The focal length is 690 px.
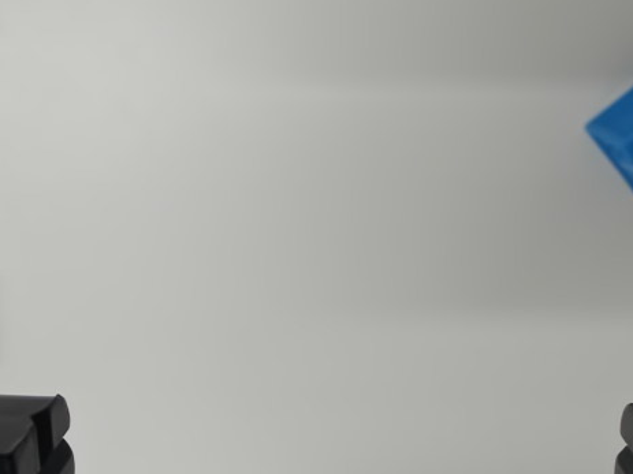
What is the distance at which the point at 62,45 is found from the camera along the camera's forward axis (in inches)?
14.11

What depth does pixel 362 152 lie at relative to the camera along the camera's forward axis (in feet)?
1.22

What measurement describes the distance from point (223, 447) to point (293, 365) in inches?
2.77

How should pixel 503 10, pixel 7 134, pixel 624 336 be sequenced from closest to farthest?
pixel 503 10 → pixel 7 134 → pixel 624 336

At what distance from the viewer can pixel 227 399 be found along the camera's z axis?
16.52 inches

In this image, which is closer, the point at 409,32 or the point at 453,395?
the point at 409,32

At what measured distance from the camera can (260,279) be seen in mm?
396

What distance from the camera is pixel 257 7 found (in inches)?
13.81

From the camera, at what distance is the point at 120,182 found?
38.0 cm

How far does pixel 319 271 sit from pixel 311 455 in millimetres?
122

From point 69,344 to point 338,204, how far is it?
176mm

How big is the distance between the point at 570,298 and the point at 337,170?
0.512 feet

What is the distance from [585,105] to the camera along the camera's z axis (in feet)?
1.19

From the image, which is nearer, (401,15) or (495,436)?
(401,15)

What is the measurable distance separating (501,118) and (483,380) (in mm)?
158

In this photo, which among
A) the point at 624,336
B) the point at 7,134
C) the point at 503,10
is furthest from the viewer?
the point at 624,336

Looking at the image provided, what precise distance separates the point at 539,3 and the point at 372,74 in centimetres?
9.2

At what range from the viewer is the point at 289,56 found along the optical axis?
35.8cm

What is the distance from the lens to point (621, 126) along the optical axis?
1.104 feet

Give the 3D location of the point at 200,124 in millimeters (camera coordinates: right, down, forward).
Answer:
(-61, -59, 370)

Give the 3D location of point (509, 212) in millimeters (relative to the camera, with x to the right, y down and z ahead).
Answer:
(108, -14, 381)

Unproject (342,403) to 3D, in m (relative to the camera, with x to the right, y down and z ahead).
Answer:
(0.016, 0.101, 0.419)

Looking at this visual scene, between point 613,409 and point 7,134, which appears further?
point 613,409
